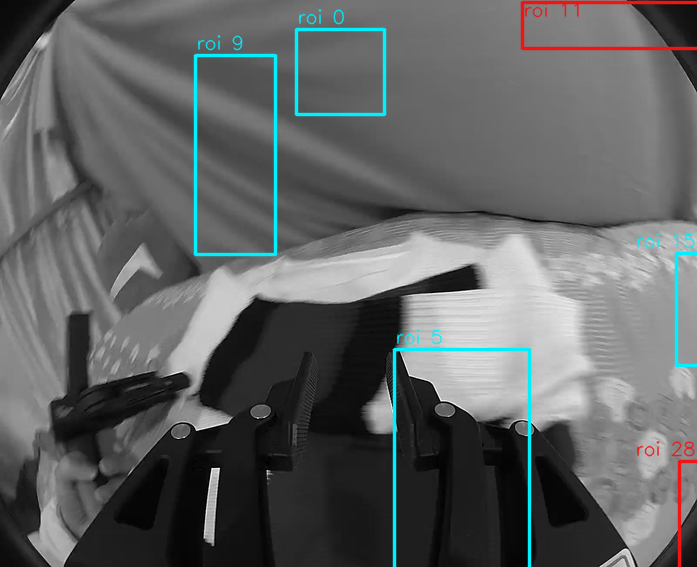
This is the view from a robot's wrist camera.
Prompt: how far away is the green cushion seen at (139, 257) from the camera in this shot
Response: approximately 54.2 cm

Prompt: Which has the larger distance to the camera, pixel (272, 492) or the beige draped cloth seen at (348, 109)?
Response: the beige draped cloth seen at (348, 109)

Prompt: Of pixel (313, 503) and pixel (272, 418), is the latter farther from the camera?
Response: no

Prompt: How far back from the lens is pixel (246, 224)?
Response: approximately 48.7 cm

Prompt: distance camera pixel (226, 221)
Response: approximately 49.5 cm

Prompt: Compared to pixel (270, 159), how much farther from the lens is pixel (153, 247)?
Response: approximately 20.9 cm

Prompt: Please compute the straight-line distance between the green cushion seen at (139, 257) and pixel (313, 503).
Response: approximately 69.3 cm

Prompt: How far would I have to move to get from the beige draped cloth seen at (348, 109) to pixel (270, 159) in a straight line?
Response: approximately 14.5 cm

